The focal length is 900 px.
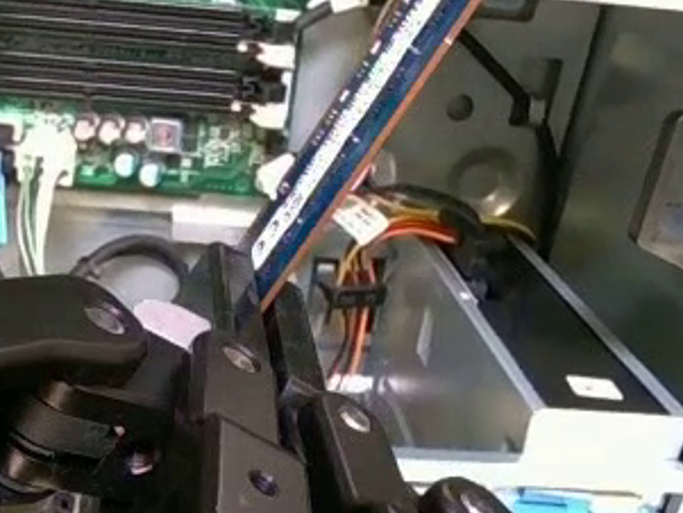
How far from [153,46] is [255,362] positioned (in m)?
0.208

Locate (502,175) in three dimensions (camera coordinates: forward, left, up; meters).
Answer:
(0.367, -0.061, 0.031)

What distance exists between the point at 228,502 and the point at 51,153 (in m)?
0.241

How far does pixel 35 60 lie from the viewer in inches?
11.94

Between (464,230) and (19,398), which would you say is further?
(464,230)

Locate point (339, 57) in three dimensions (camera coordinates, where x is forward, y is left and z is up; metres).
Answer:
(0.334, 0.002, 0.071)

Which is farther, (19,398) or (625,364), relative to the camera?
(625,364)

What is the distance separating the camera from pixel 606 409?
0.764 feet

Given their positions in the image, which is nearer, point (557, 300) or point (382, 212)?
point (557, 300)

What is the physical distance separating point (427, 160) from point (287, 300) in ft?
0.688

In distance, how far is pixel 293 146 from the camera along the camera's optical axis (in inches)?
13.39

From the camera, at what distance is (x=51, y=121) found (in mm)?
314

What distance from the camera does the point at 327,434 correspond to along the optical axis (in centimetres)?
12.1

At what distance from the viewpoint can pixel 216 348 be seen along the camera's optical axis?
12.3 cm

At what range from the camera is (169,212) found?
34.7 centimetres

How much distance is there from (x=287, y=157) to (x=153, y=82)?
0.179ft

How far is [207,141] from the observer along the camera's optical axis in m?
0.330
